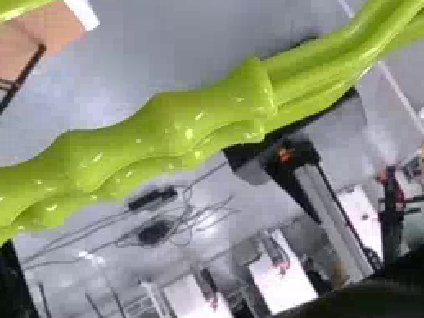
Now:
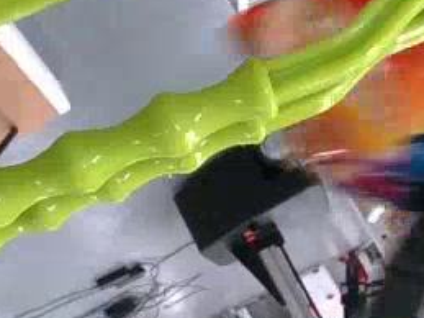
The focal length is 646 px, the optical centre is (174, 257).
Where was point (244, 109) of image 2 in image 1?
moved
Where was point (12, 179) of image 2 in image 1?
moved
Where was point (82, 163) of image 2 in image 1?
moved
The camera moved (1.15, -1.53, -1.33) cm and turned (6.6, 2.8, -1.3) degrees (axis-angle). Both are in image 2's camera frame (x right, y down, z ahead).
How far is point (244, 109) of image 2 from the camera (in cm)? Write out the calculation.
In image 1: it moved, so can't triangulate
Estimated depth ≈ 14.5 cm
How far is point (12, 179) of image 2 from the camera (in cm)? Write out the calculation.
In image 1: it moved, so can't triangulate
Estimated depth ≈ 14.5 cm
